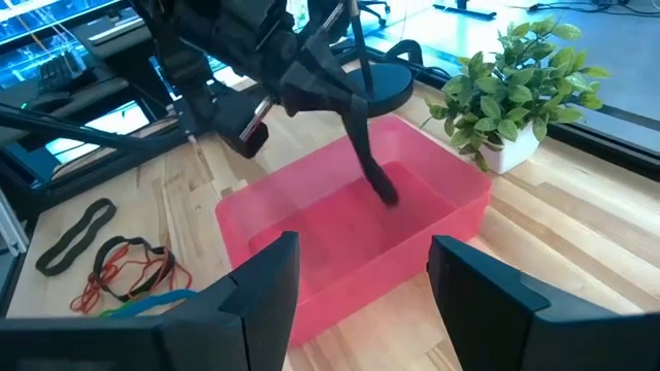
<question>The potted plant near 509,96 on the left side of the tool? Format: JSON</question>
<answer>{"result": false}</answer>
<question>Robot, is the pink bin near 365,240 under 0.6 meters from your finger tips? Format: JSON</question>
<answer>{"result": true}</answer>
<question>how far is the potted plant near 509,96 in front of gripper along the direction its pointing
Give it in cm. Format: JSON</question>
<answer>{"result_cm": 22.6}</answer>
